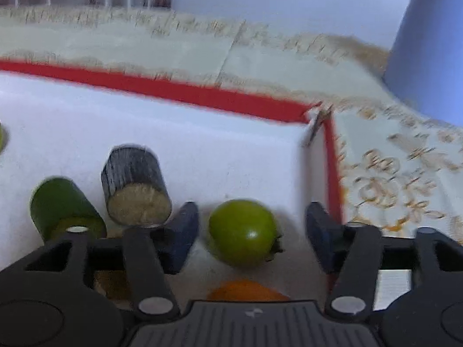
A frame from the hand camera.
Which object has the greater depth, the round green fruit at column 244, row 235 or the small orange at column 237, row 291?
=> the round green fruit
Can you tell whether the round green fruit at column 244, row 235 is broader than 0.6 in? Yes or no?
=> yes
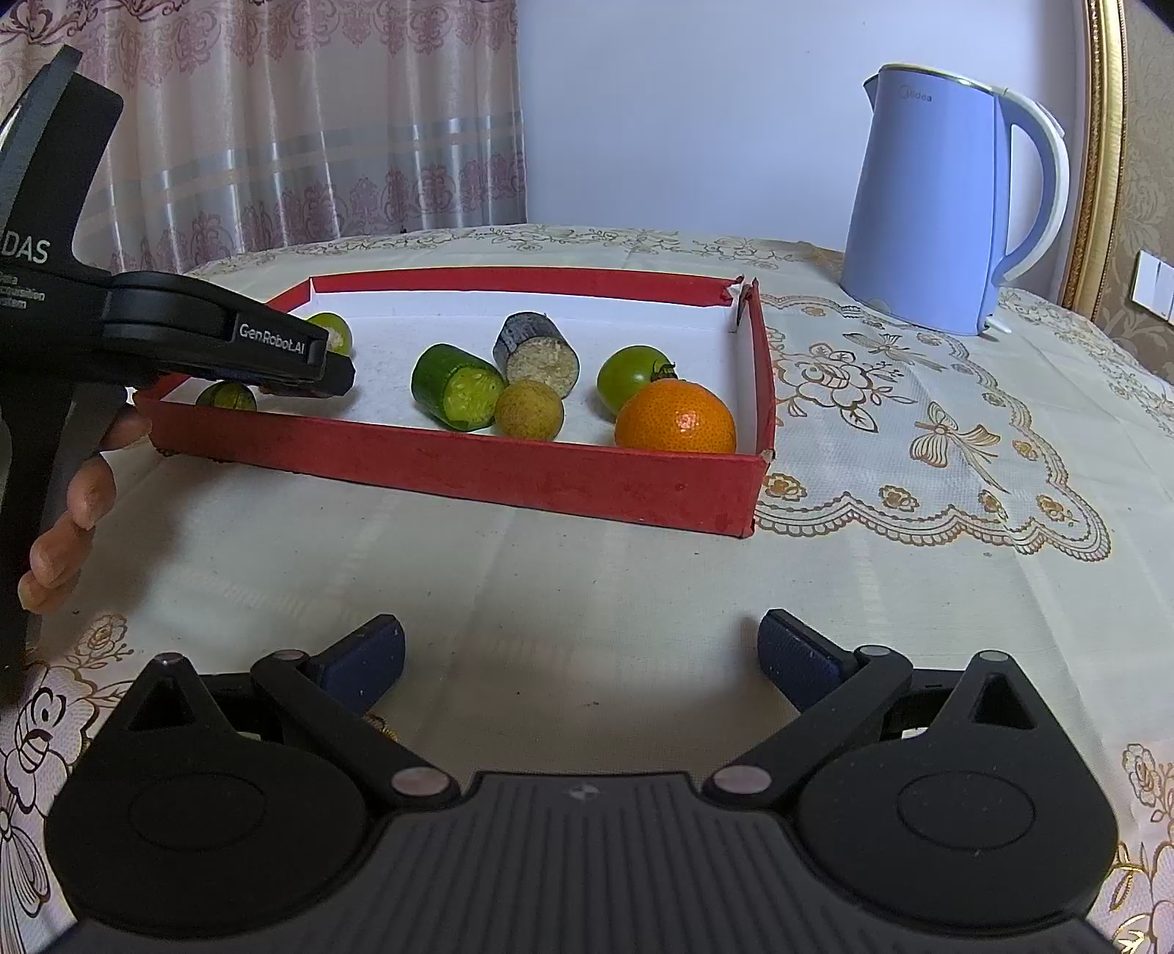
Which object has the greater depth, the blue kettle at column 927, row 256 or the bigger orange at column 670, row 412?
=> the blue kettle
